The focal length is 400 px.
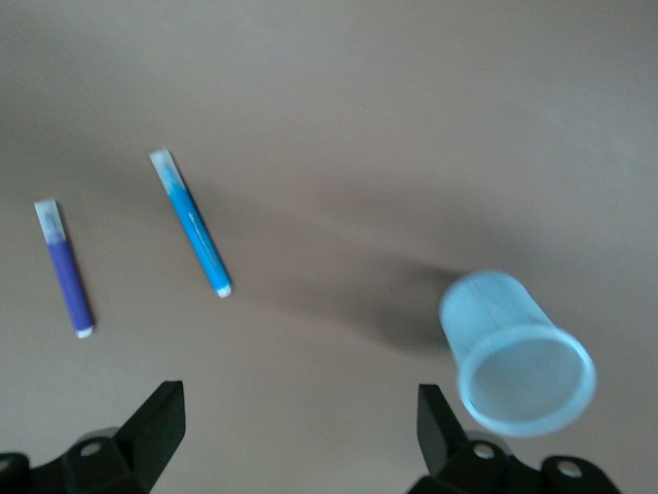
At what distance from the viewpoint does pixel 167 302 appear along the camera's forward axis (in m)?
0.38

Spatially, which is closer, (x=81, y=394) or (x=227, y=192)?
(x=227, y=192)

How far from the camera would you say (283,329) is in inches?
15.00

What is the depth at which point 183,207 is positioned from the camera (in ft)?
1.09

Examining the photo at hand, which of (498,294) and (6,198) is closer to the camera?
(498,294)

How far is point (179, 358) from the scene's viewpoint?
1.310 ft

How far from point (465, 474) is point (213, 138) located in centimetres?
29.7

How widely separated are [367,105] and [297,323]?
0.20 metres

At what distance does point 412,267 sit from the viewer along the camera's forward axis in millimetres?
352

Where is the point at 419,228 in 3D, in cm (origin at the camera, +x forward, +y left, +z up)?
(33.9, -7.5, 1.7)

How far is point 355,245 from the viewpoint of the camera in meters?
0.35

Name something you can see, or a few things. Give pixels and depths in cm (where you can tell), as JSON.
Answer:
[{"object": "blue marker", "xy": [193, 223], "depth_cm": 33.9}, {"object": "blue cup", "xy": [518, 354]}]

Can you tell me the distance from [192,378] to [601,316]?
39.9 centimetres

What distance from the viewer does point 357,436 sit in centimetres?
42.4

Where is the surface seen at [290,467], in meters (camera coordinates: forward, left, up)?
(0.445, 0.046, -0.246)

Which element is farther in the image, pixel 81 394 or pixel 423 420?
pixel 81 394

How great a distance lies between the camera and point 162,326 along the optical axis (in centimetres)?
38.7

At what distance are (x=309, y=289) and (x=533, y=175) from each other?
211 mm
